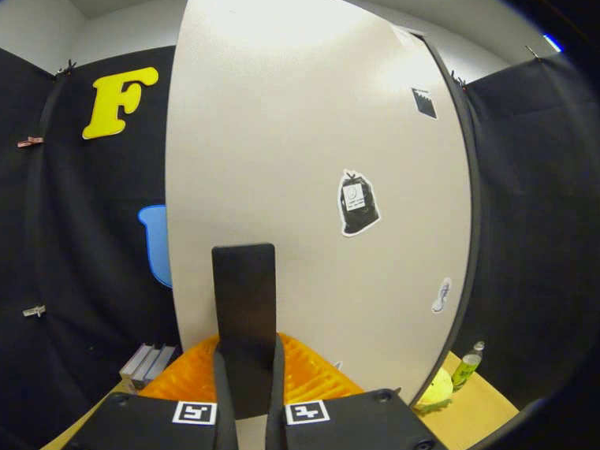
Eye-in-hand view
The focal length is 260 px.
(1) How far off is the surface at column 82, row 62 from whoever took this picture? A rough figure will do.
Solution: 53 centimetres
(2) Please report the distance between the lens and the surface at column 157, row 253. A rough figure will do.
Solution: 67 centimetres
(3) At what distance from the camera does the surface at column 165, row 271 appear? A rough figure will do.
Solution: 67 centimetres
